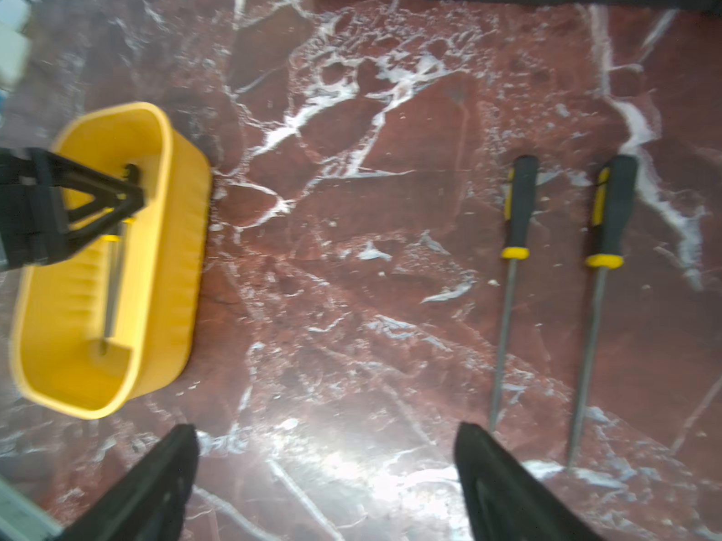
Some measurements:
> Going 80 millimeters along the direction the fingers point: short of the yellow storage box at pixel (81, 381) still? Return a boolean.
True
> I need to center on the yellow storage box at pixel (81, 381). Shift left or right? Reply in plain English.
The yellow storage box at pixel (81, 381) lies to the gripper's left.
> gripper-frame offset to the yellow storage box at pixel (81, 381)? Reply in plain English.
Using the gripper's own axes, the move from the fingertips to the yellow storage box at pixel (81, 381) is 233 millimeters left, 134 millimeters down and 150 millimeters forward.
